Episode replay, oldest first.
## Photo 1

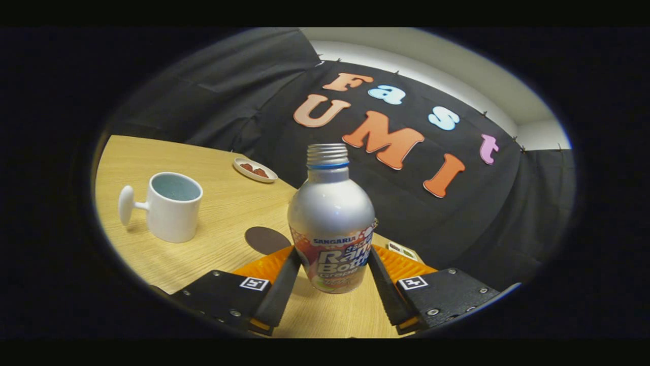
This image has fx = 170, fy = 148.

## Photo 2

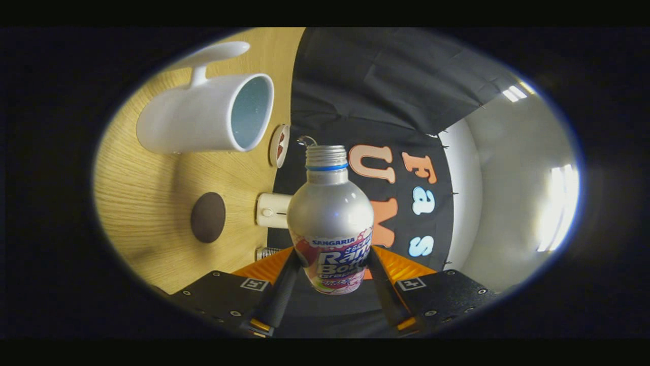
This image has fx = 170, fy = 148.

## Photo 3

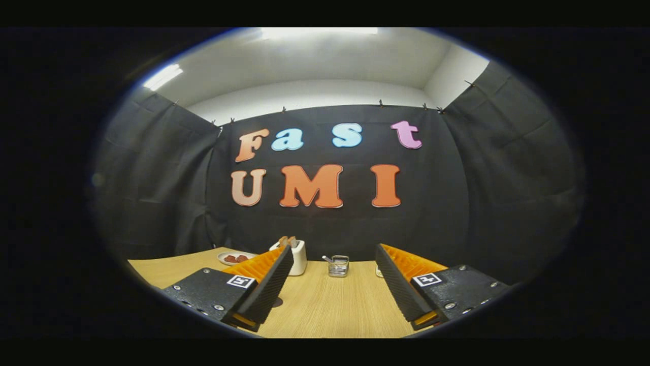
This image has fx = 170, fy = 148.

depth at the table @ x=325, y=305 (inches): 15.7
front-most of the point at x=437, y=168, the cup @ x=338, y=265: cup @ x=338, y=265
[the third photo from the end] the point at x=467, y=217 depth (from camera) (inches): 28.5
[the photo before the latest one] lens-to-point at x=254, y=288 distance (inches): 2.6
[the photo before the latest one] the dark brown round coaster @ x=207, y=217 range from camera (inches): 8.7
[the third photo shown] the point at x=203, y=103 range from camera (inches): 58.4
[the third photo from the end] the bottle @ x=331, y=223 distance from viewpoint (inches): 3.8
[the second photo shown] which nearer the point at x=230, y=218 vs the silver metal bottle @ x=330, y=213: silver metal bottle @ x=330, y=213
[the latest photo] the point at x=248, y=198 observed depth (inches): 39.7
